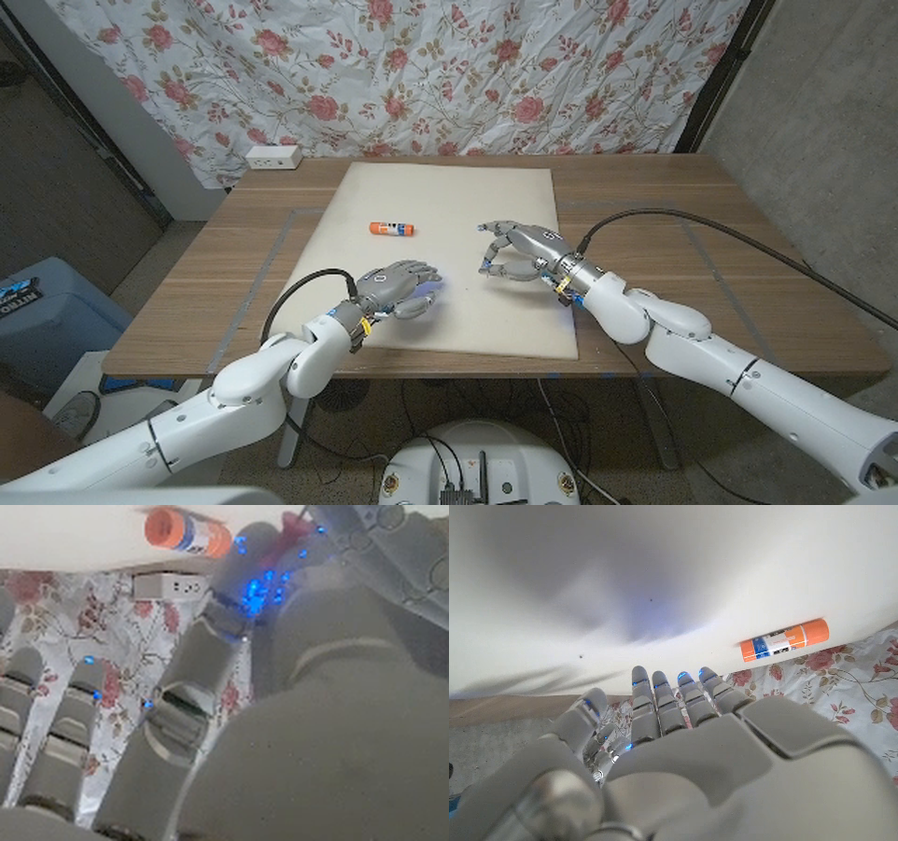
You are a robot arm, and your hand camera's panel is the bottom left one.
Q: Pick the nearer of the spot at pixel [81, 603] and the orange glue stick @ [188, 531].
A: The orange glue stick @ [188, 531].
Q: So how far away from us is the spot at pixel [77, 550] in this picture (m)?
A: 0.505 m.
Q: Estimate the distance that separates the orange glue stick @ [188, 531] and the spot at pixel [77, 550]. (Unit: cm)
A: 17.4 cm.
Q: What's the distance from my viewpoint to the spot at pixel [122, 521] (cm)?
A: 39.5 cm.
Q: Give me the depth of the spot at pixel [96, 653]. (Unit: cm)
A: 77.7 cm.
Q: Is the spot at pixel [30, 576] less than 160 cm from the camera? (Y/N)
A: Y.
